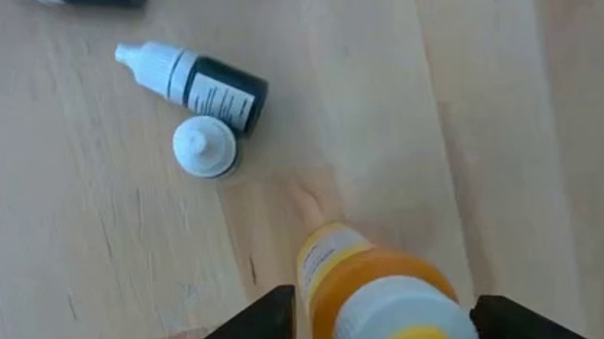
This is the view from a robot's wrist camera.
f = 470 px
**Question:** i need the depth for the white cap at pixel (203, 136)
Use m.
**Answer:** It's about 0.13 meters away.

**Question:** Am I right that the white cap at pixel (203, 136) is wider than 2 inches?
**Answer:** no

